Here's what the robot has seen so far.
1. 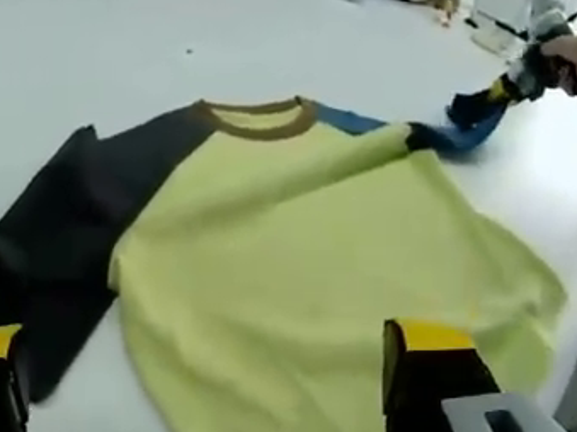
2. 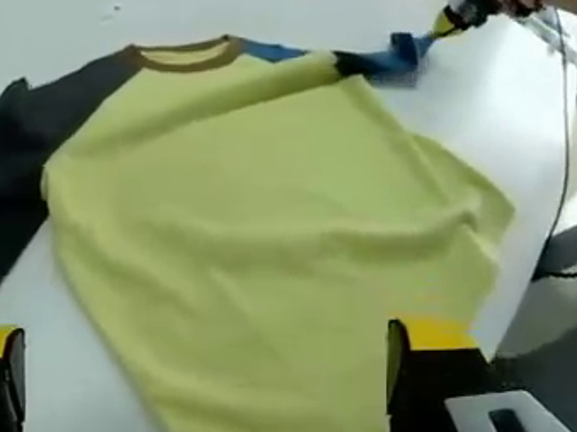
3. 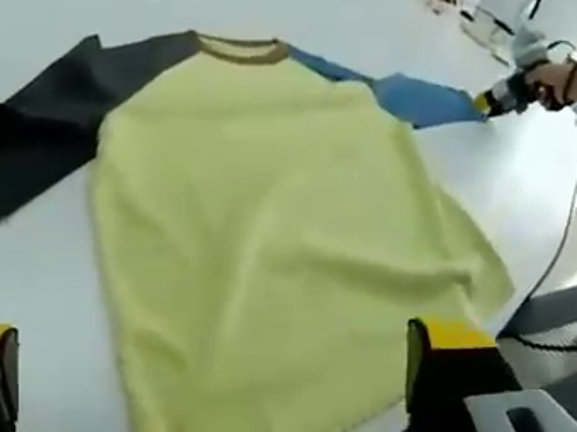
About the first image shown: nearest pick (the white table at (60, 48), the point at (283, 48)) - the white table at (60, 48)
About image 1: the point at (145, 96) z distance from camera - 13.7 inches
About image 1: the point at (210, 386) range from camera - 6.9 inches
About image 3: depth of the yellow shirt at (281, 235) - 10.0 inches
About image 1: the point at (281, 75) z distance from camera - 18.1 inches
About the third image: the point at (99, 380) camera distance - 6.2 inches
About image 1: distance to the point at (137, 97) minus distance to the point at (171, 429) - 7.4 inches
